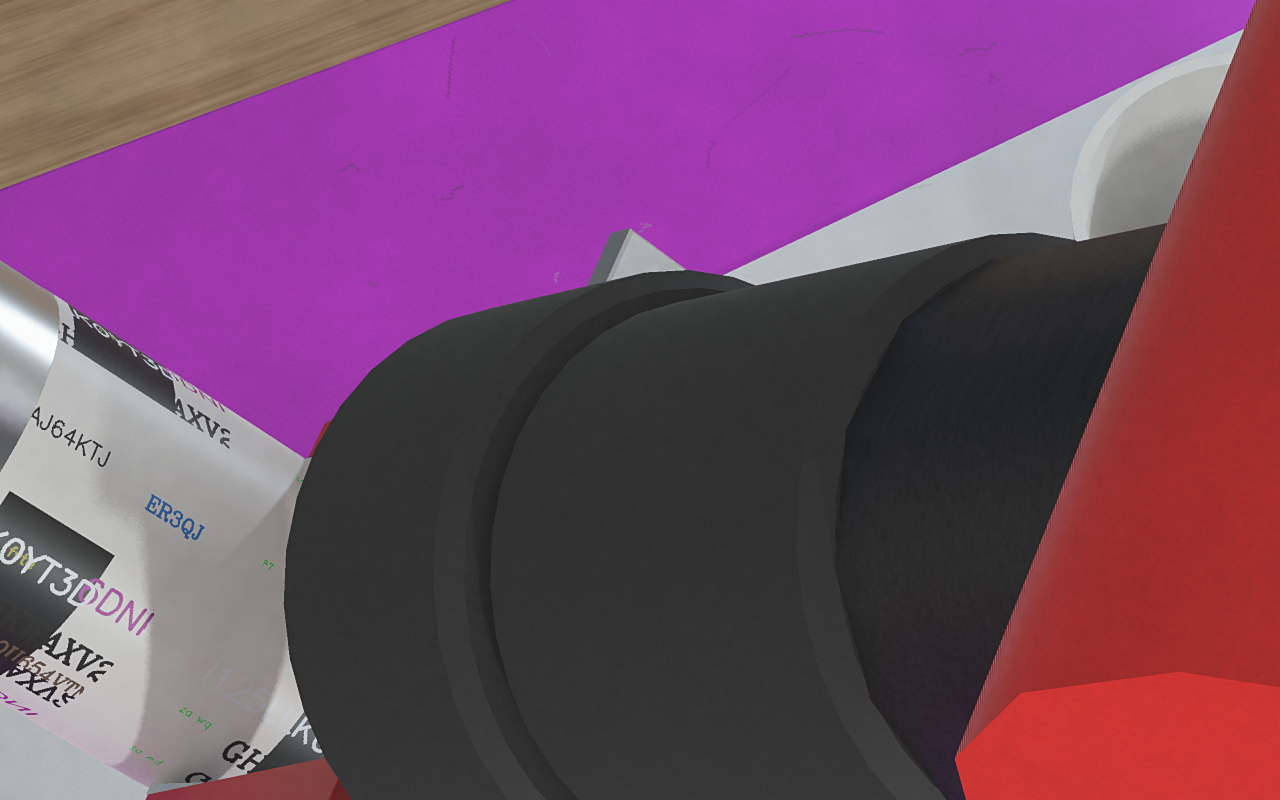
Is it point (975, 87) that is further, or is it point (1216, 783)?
point (975, 87)

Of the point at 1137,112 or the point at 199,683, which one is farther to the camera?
the point at 1137,112

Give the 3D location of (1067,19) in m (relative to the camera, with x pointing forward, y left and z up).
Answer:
(0.910, -0.115, 0.102)

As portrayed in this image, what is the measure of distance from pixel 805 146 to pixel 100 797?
0.251m

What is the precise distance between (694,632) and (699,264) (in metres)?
0.490

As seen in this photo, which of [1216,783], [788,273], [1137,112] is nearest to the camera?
[1216,783]

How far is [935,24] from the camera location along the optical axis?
909 millimetres

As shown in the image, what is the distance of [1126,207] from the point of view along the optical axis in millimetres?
824

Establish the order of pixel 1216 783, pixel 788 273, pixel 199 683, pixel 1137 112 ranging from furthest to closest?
pixel 788 273 > pixel 1137 112 > pixel 199 683 > pixel 1216 783

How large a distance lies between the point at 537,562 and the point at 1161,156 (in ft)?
1.430

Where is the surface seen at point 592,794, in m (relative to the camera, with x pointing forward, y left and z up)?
(0.422, 0.006, -0.049)

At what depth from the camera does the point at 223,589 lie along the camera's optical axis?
51.8 cm

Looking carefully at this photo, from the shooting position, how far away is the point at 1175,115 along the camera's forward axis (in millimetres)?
809

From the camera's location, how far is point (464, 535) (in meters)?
0.424

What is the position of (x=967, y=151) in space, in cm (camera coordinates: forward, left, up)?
(89.0, -8.6, 6.5)

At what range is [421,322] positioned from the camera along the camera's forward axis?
2.839 feet

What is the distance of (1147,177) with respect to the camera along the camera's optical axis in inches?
32.36

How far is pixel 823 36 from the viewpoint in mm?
907

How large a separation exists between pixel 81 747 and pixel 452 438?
13.5 cm

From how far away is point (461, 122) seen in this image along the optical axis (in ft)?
2.935

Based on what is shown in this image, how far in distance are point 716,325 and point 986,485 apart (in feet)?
0.215

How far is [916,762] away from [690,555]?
0.118ft

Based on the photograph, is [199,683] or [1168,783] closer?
[1168,783]
